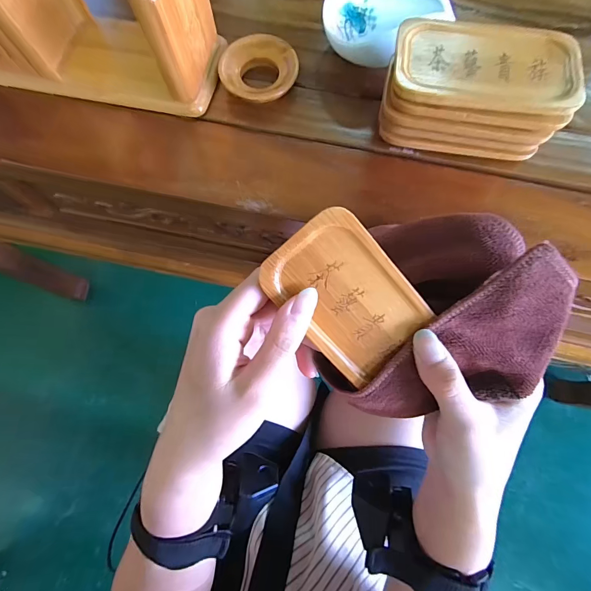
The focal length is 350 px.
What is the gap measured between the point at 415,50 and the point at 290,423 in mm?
401

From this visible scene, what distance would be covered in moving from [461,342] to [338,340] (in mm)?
63

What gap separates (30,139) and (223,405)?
286 millimetres

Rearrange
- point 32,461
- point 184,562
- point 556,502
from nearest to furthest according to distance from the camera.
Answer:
point 184,562 < point 556,502 < point 32,461

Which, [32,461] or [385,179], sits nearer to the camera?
[385,179]

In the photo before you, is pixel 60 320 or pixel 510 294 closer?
pixel 510 294

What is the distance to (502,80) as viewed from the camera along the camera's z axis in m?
0.21

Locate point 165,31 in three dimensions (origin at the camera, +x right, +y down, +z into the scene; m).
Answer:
(-0.078, -0.158, 0.209)

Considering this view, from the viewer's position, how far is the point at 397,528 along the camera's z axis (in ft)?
0.84

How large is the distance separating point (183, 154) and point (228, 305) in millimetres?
144

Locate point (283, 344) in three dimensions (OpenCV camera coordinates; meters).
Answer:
(-0.006, 0.024, 0.172)

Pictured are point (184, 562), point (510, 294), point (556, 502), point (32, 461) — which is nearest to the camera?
point (510, 294)

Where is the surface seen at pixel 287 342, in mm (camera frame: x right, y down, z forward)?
(-4, 23, 173)

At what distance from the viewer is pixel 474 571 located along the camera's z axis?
225mm

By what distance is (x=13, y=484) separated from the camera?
3.898 ft

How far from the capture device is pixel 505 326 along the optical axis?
7.01 inches

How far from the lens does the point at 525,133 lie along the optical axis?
21.4 centimetres

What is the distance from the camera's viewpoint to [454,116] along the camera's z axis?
8.27 inches

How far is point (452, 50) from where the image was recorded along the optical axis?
0.21 metres

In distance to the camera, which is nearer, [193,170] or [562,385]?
[193,170]

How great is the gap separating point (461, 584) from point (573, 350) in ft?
0.95

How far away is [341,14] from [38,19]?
0.727ft

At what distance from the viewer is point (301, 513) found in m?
0.37
